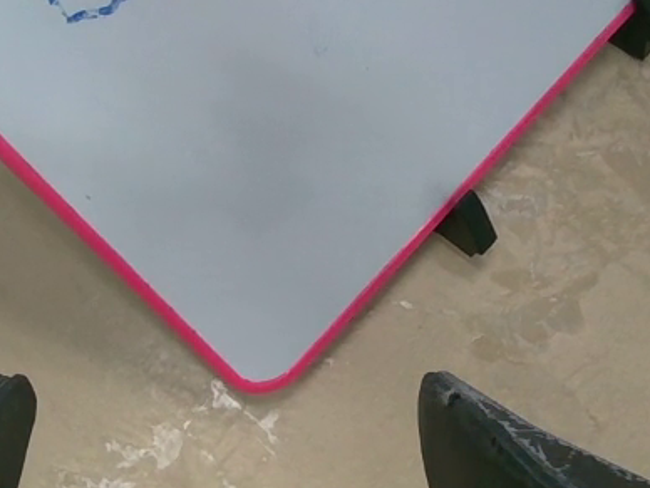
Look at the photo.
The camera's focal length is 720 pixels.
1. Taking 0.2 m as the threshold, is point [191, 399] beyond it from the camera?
Yes
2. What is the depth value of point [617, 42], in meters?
0.409
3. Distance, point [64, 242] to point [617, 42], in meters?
0.315
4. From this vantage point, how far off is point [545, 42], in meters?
0.356
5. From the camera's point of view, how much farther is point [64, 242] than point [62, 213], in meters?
0.109
